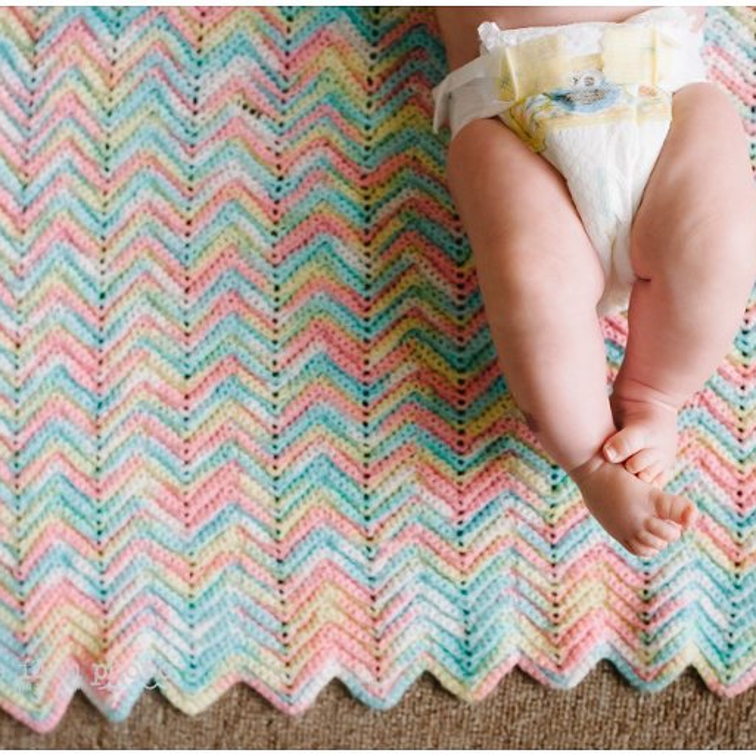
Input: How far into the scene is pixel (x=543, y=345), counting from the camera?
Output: Approximately 93.4 cm
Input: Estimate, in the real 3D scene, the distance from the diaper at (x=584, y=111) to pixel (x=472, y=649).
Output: Approximately 35.8 cm
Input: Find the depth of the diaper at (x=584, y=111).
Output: Approximately 95.2 cm
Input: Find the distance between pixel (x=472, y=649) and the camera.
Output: Approximately 105.3 cm
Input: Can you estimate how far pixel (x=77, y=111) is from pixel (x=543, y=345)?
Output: Approximately 35.9 cm
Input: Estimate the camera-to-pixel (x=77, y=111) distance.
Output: Approximately 105.8 cm
